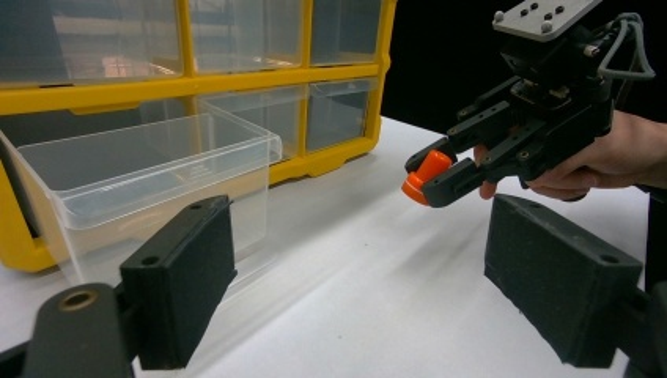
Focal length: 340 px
Estimate how far from the lens the spot at pixel (x=450, y=301) is. -> around 0.246 meters
At what distance from the camera does the spot at pixel (x=103, y=221) appear? -> around 0.142 meters
How far does the camera sit from the spot at pixel (x=466, y=259)? -> around 0.293 meters
I'd like to know which is nearer the camera: the spot at pixel (x=170, y=166) or the spot at pixel (x=222, y=353). -> the spot at pixel (x=170, y=166)
What distance separates the spot at pixel (x=552, y=240) from the camera? -> around 0.075 meters
